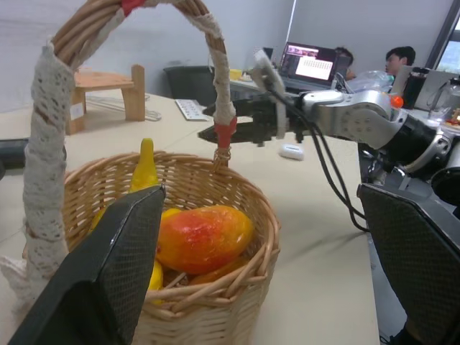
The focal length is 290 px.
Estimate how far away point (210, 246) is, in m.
0.205
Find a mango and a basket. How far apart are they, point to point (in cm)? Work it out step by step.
Mango: pixel (200, 240), depth ≈ 20.3 cm
Basket: pixel (218, 312), depth ≈ 17.4 cm
Gap across the image ≈ 4.0 cm
Depth gap = 20.3 − 17.4 = 2.9 cm
Distance = √(gap across the image² + depth gap²) = √(4.0² + 2.9²) = 4.9 cm
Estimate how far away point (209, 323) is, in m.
0.176
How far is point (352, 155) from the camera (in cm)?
67.0
